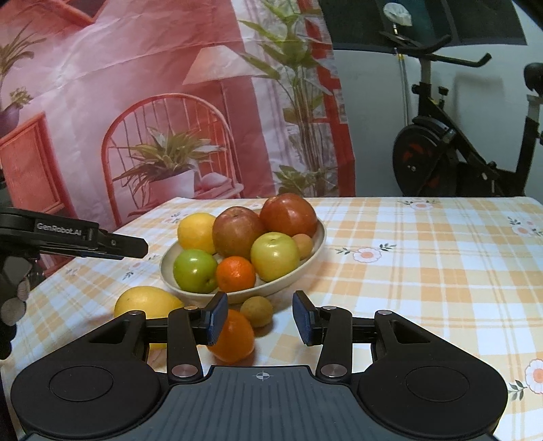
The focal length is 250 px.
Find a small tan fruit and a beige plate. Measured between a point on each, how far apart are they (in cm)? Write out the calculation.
Small tan fruit: pixel (257, 310), depth ~ 18.9 cm
Beige plate: pixel (263, 288), depth ~ 20.6 cm
Difference in the image plane ~ 1.5 cm
Depth difference = 20.6 - 18.9 = 1.7 cm
Distance = sqrt(difference in the image plane**2 + depth difference**2) = sqrt(1.5**2 + 1.7**2) = 2.3 cm
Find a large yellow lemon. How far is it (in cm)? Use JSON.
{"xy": [153, 300], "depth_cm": 18.1}
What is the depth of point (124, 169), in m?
0.639
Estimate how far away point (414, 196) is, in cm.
119.5
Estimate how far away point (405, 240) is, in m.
0.262
